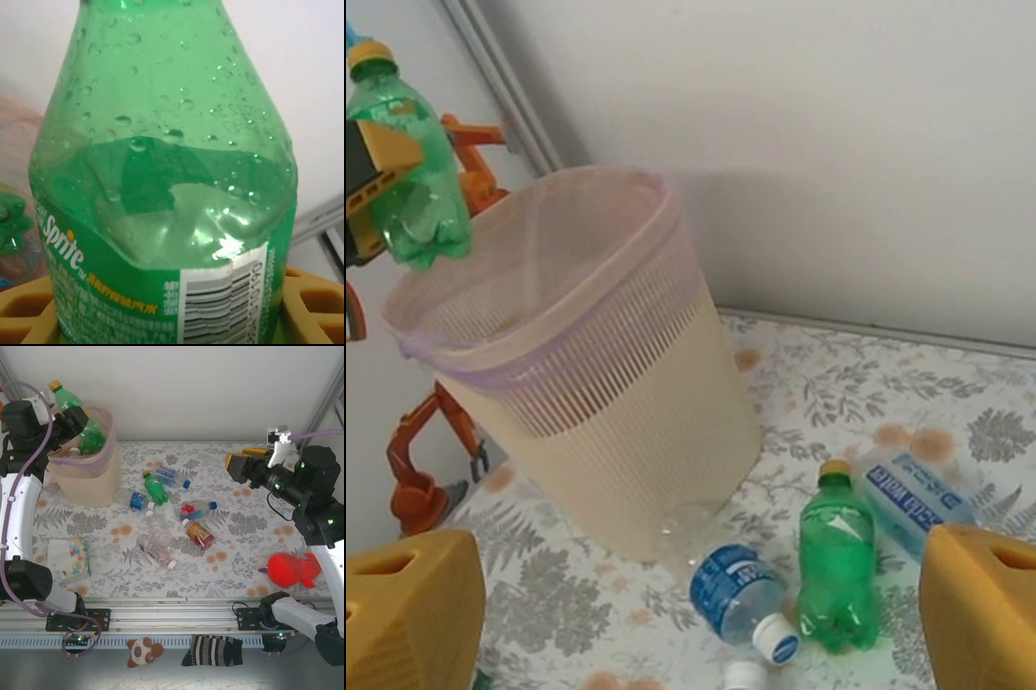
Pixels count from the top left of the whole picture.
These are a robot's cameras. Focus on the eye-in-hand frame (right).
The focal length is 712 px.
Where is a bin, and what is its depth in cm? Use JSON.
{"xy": [622, 397], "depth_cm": 57.1}
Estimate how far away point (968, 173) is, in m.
0.666
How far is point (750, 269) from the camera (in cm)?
95.1
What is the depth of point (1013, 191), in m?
0.651
